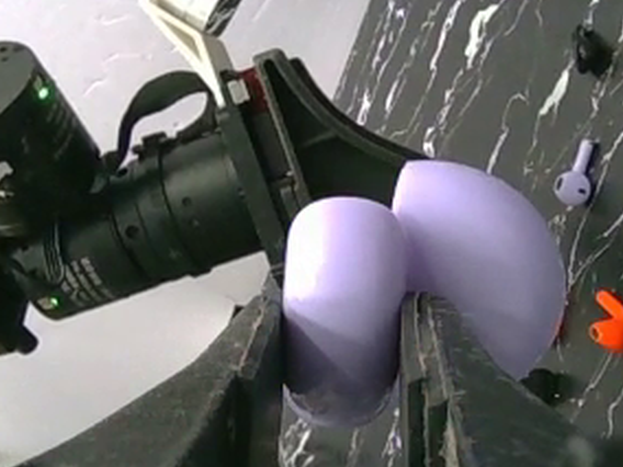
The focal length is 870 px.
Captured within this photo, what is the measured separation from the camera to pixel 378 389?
5.36 inches

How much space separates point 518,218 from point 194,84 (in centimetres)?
22.6

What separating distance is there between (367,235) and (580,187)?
268mm

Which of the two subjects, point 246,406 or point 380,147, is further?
point 380,147

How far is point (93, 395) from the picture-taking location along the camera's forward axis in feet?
3.06

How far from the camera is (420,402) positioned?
109mm

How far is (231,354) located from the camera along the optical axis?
113mm

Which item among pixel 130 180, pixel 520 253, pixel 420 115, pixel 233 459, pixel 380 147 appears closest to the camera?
pixel 233 459

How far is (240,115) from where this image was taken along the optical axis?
342 millimetres

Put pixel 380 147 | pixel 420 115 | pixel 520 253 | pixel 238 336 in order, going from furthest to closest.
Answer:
pixel 420 115, pixel 380 147, pixel 520 253, pixel 238 336

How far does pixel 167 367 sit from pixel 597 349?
653 mm

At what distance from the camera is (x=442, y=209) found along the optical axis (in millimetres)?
146

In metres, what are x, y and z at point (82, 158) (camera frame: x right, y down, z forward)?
(-0.090, -0.030, 0.350)

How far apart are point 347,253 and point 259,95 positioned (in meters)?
0.22

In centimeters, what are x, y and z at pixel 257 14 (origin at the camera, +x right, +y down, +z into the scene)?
(-4.8, -20.1, 79.5)

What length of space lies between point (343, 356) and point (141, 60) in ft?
2.31

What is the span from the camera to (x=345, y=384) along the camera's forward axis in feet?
0.44

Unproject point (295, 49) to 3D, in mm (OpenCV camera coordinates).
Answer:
(-14, -173, 812)

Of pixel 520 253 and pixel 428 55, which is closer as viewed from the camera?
pixel 520 253

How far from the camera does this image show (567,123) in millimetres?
414

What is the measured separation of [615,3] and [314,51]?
44.3 centimetres

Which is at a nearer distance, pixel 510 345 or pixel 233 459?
pixel 233 459

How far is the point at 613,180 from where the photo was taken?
367mm
